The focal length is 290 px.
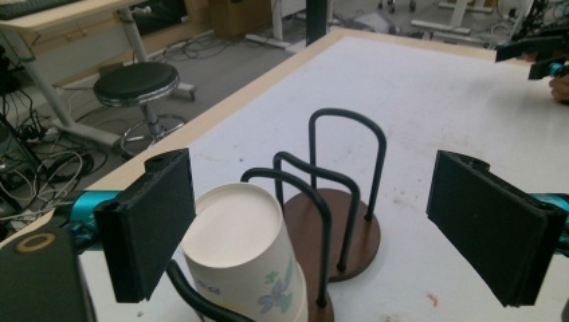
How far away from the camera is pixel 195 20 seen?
2.624m

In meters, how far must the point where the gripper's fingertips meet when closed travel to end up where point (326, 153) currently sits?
0.293

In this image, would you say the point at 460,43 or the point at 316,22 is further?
the point at 460,43

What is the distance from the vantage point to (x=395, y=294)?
0.832 feet

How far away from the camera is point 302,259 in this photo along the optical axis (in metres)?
0.272

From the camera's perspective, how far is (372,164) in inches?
14.98

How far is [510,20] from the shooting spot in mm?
2546

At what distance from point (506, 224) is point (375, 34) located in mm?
820

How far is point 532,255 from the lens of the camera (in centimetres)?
6.1

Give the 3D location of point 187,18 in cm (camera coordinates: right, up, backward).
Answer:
(-86.5, 126.8, -256.9)

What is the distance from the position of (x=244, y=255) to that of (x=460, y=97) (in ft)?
1.665

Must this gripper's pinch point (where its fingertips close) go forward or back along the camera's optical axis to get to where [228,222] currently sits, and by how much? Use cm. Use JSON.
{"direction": "forward", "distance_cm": 3.9}

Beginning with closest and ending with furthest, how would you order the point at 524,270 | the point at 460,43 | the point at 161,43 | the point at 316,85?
the point at 524,270, the point at 316,85, the point at 460,43, the point at 161,43

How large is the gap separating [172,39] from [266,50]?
86.9cm

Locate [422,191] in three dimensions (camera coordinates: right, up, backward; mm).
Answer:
(162, -36, -342)

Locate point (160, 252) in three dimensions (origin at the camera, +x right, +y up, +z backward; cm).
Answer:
(-3.2, -2.4, -7.6)

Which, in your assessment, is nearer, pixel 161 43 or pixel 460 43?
pixel 460 43

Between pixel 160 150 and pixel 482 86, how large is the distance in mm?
569

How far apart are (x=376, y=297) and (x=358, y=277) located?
22 mm

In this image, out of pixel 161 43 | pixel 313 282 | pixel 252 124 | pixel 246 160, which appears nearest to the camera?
pixel 313 282

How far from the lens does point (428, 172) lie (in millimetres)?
364

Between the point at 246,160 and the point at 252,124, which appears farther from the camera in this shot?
the point at 252,124

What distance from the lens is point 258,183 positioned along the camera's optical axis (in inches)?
14.38

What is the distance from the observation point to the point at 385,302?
0.816 feet

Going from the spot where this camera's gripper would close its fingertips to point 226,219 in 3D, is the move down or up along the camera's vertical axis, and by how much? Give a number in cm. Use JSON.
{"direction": "down", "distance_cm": 2.3}

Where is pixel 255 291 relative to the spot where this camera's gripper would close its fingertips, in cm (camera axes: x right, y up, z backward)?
(-2.4, -5.7, -2.9)

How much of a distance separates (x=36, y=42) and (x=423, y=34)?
2.601m
